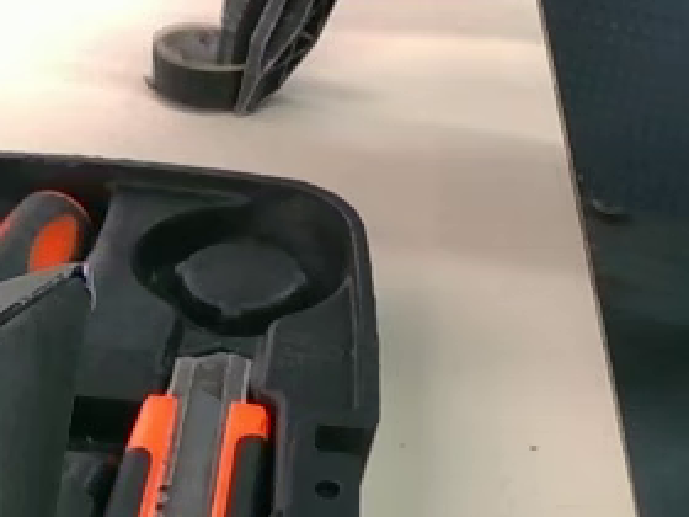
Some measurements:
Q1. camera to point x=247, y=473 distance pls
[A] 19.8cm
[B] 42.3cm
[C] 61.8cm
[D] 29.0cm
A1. A

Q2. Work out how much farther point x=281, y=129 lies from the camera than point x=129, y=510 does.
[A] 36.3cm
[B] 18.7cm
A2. B

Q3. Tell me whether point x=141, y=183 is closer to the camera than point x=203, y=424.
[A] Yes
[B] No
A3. B

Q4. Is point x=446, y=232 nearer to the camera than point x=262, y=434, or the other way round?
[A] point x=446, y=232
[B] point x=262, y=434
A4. B

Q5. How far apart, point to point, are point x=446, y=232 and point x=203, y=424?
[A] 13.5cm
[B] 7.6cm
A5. A

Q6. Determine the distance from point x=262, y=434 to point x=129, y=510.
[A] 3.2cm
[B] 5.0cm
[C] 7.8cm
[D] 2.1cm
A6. A

